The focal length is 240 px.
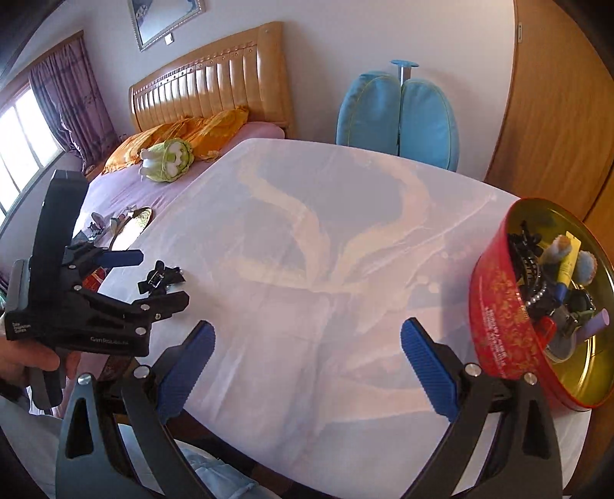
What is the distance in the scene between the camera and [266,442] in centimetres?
15.5

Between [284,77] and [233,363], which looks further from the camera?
[284,77]

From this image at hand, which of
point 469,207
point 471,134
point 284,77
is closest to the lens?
point 469,207

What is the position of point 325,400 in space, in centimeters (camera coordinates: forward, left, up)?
(17.7, -1.4, -12.6)

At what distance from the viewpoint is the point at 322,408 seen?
172 millimetres

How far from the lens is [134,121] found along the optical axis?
59.87 inches

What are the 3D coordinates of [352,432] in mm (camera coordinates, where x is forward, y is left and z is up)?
(155, -37, -150)

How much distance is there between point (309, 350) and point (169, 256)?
0.24 m

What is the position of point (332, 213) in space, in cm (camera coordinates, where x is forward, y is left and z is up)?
(31.5, -3.2, 5.7)

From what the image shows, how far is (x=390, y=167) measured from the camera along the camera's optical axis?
37.2 cm

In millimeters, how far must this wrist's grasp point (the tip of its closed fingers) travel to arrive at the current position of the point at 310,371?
95

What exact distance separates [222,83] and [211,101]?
6.35 inches

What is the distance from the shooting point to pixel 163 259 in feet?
0.99

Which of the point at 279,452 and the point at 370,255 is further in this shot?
the point at 370,255

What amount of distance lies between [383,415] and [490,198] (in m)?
0.37

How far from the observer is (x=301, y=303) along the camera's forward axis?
0.24 metres

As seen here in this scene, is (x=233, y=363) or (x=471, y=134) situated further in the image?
(x=471, y=134)

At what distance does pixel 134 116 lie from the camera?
1.47 meters

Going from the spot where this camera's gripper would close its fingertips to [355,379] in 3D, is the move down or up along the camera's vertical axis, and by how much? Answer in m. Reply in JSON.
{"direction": "down", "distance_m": 0.074}

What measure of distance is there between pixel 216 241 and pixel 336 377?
0.764ft

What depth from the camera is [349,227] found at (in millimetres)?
296

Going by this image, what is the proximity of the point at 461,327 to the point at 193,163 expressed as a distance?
1.17 m

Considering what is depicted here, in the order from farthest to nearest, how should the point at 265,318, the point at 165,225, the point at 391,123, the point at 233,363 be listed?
the point at 391,123
the point at 165,225
the point at 265,318
the point at 233,363

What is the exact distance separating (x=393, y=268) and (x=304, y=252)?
10.5 cm

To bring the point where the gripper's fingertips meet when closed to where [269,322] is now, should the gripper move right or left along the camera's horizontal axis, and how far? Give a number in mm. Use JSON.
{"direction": "left", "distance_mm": 41}

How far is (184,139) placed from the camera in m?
1.10

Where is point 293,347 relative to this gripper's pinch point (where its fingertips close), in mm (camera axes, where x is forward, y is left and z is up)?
(82, 16, -50)
